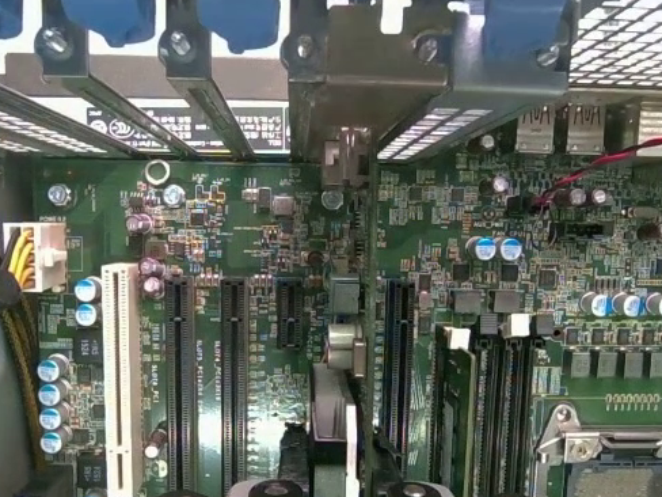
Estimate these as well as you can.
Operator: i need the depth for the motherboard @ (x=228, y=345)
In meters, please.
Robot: around 0.199 meters
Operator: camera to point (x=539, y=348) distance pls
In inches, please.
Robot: around 7.7 inches
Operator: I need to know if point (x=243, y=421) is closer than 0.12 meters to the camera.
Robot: nope
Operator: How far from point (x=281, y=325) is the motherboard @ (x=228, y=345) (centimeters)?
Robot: around 2.2 centimeters
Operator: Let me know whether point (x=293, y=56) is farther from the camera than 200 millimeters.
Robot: nope
